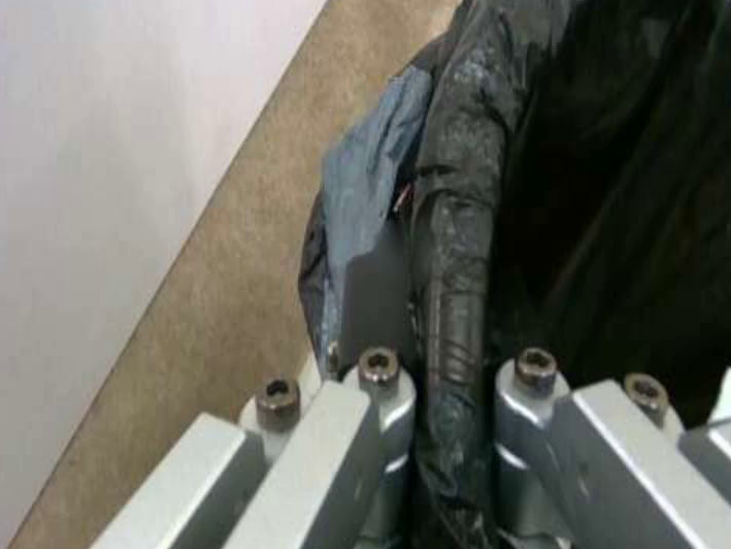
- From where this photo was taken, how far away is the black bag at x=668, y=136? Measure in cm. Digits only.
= 18.3
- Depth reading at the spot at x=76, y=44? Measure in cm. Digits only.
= 28.2
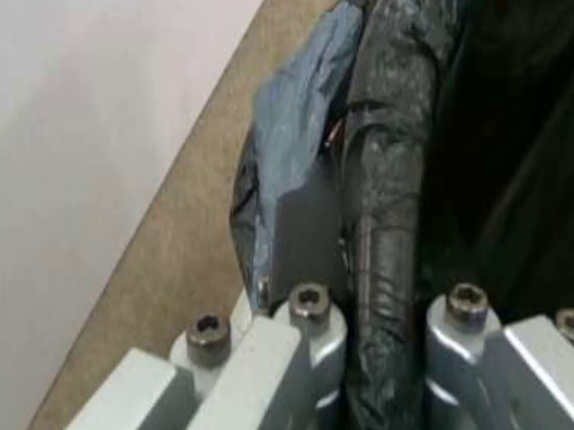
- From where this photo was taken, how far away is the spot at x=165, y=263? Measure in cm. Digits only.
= 50.7
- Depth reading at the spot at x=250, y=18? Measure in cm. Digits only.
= 65.9
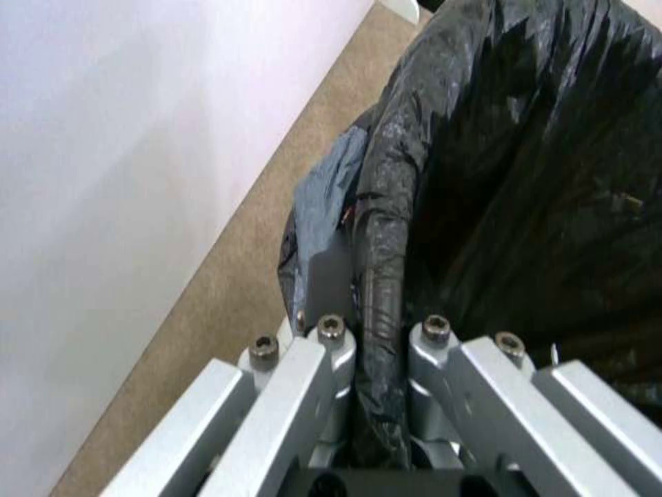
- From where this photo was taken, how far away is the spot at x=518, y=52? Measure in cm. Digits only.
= 15.0
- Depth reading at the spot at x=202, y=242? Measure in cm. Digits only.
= 50.3
